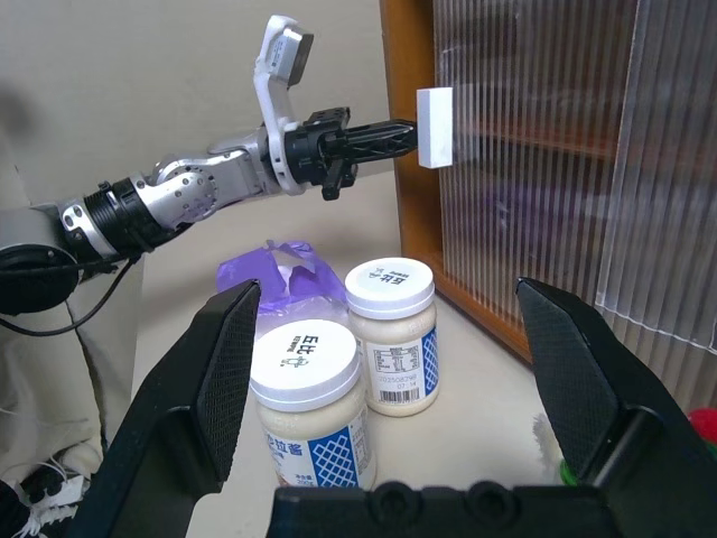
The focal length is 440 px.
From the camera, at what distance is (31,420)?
39.34 inches

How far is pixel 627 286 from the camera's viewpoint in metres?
0.222

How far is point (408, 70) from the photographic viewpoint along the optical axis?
36.9 centimetres

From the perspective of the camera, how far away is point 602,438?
7.0cm

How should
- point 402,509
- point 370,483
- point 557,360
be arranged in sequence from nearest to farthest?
point 402,509
point 557,360
point 370,483

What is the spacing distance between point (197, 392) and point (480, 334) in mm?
325

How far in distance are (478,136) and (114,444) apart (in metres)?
0.290

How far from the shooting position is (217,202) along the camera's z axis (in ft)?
1.258

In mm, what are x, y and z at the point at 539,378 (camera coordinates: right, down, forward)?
(40, 24, 96)

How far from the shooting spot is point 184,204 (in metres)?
0.367

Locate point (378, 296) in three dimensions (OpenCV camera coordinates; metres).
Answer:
(0.015, 0.016, 0.263)

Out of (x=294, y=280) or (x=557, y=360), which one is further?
(x=294, y=280)

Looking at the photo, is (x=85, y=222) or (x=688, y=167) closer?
(x=688, y=167)

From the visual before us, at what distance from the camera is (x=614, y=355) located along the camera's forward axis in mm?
74

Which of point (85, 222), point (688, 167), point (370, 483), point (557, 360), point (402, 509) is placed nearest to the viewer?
point (402, 509)

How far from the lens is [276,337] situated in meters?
0.236

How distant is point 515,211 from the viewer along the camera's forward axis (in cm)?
28.8

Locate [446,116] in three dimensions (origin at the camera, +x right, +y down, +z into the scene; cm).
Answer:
(6.8, -11.1, 32.1)

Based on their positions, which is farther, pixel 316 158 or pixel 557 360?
pixel 316 158

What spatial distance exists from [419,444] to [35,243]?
309 millimetres

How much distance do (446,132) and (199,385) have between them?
11.70 inches

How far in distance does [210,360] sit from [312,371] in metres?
0.137

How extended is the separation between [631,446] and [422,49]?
1.192ft
